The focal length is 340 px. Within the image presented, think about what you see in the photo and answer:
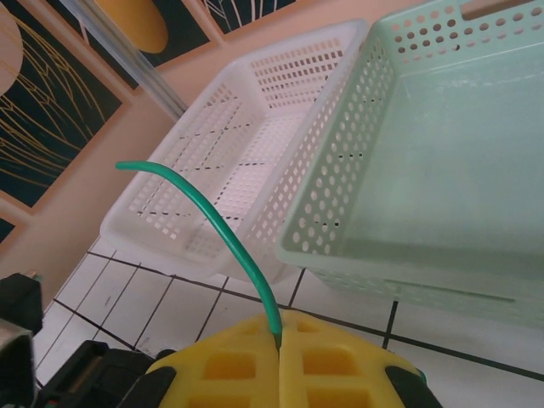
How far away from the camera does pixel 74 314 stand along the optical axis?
542 millimetres

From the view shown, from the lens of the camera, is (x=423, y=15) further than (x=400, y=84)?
No

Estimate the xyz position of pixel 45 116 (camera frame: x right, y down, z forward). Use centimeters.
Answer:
(-45.8, -18.4, 67.2)

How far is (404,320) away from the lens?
26.4cm

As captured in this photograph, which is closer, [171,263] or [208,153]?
[171,263]

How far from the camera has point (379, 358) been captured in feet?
0.215

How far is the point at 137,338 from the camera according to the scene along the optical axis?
424 millimetres

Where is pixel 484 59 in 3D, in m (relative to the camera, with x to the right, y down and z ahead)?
(0.244, -0.169, 0.381)

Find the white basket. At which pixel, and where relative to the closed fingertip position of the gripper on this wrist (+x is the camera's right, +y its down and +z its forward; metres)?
(255, 127), offset (-0.030, -0.169, 0.475)

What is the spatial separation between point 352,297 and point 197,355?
0.253 m

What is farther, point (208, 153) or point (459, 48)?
point (208, 153)

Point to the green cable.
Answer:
(232, 246)

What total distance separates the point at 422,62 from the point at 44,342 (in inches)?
27.50

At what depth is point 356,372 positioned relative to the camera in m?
0.065

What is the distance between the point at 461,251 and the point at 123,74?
0.805m

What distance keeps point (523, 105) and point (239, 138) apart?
0.375 m

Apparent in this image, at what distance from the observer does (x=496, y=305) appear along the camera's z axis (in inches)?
8.04

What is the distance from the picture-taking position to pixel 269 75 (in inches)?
20.26

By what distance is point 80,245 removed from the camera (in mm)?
721
